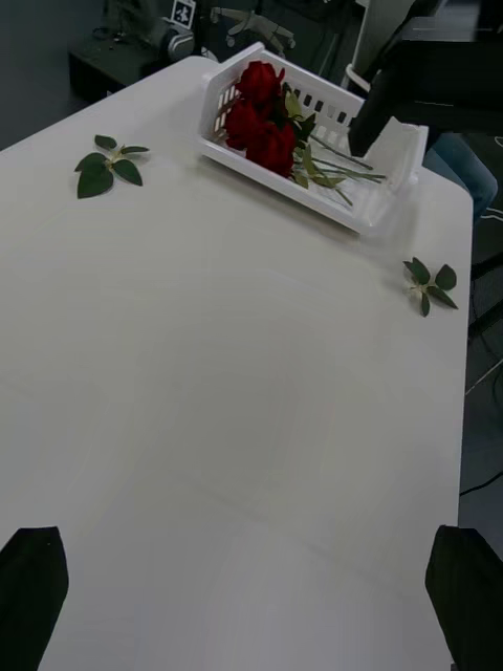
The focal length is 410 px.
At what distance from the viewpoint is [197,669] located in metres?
0.305

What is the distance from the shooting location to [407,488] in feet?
1.462

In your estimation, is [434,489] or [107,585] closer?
[107,585]

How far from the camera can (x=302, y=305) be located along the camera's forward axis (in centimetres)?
56.3

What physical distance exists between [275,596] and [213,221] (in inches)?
18.94

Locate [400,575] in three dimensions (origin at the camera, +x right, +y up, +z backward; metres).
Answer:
(0.145, -0.229, -0.389)

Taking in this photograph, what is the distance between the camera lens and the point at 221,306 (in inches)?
20.50

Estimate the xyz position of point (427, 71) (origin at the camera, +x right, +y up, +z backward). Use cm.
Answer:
(11.3, 16.8, -25.8)

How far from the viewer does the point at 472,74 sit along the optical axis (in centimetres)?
25.0

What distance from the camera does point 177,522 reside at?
1.182 ft

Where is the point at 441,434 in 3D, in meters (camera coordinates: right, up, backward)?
(0.237, -0.122, -0.502)

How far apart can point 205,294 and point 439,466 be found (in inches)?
13.70

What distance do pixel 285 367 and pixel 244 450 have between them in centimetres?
11.9

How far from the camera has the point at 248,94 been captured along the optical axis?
69.8cm

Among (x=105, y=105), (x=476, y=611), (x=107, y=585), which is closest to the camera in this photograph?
(x=476, y=611)

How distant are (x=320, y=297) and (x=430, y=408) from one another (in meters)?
0.206

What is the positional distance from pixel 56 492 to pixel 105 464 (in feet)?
0.146

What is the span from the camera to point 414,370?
554mm

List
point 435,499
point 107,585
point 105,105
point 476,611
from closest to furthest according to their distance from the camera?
point 476,611 → point 107,585 → point 435,499 → point 105,105

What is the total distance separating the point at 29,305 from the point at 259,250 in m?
0.315

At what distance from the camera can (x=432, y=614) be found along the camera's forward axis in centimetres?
37.5

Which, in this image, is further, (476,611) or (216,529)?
(216,529)

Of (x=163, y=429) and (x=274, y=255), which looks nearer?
(x=163, y=429)
